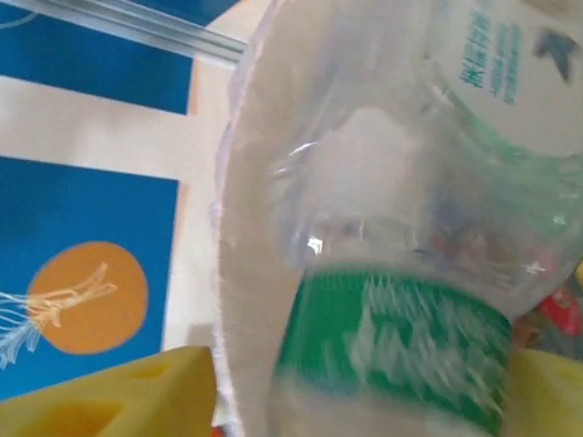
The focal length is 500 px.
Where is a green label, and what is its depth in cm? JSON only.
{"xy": [409, 339], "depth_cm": 8.2}
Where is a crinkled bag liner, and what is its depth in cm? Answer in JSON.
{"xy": [272, 79], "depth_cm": 25.1}
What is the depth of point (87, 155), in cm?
71.8
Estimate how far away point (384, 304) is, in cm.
8.5
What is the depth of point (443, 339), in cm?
8.2
